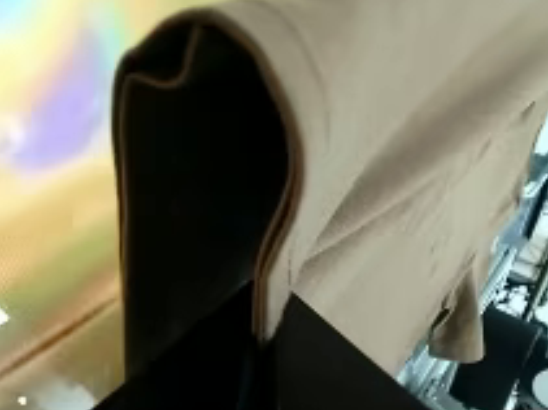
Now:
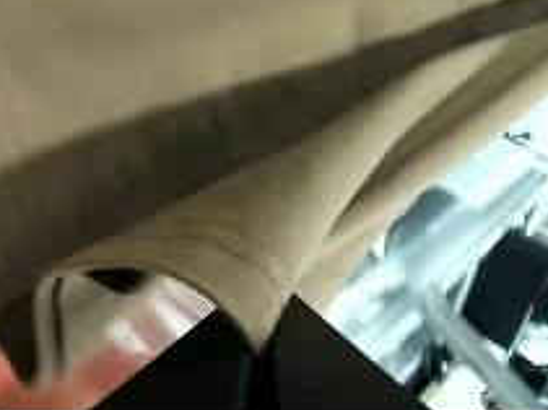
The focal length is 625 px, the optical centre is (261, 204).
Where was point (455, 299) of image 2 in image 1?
[446, 382]
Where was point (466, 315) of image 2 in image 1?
[453, 394]
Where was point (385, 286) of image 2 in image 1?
hidden
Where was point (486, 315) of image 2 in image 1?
[476, 391]
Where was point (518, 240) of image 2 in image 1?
[496, 319]
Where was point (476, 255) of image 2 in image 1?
hidden
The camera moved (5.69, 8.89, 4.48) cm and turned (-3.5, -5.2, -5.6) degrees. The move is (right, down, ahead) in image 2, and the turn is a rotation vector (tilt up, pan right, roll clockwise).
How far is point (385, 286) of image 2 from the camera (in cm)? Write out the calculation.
Match in image 1: hidden, so can't triangulate
Depth ≈ 56.1 cm
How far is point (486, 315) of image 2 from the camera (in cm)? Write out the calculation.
Match in image 1: (476, 391)
Lens distortion: small
Corrected for the turn = (476, 391) rotated by (3.5, 5.2, 5.6) degrees = (519, 379)
Disparity in y = 379 − 315 = 64 px
Pixels from centre = 379 − 204 = 175 px
Depth = (focal length × move down − pixels from centre × move ahead) / disparity = (625 × 8.89 − 175 × 4.48) / 64 = (5556.25 − 784) / 64 = 4772.25 / 64 = 74.6 cm
